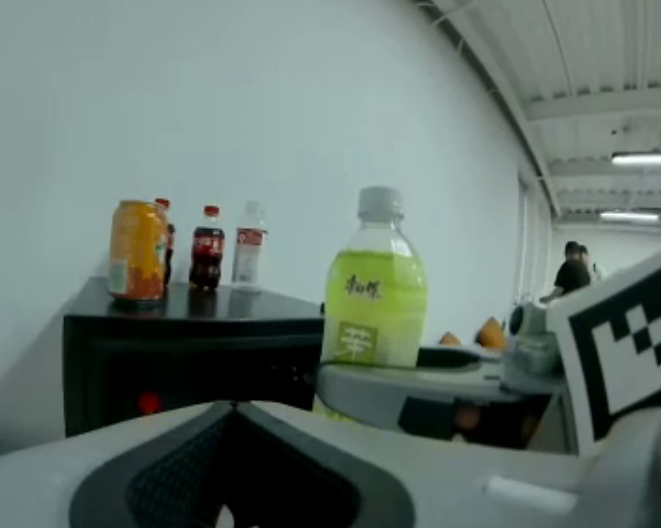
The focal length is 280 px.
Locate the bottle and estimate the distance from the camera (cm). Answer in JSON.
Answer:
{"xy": [377, 289], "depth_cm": 16.4}

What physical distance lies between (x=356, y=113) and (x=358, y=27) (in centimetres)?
42.8

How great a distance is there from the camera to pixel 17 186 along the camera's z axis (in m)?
0.314

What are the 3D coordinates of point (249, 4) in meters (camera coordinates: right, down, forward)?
(-0.179, -0.795, 0.663)

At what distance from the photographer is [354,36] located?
3.279 ft

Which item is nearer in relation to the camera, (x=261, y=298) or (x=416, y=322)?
(x=416, y=322)

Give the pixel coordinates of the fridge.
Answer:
(197, 364)

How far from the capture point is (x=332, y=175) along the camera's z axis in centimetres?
91.8

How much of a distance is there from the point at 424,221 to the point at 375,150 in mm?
458

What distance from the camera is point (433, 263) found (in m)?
1.476

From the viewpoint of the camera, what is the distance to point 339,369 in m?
0.153

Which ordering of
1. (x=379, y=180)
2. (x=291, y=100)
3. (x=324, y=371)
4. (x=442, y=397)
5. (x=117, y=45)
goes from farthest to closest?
(x=379, y=180), (x=291, y=100), (x=117, y=45), (x=324, y=371), (x=442, y=397)

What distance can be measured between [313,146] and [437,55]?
133.4 cm

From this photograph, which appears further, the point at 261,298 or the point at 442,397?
the point at 261,298

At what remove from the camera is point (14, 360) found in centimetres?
31.8

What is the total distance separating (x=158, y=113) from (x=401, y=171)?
38.41 inches

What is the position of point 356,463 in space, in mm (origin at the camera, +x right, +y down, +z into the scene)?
(10, 52, 69)

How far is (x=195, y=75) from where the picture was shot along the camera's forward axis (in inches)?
22.50

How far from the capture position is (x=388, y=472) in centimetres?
6.6
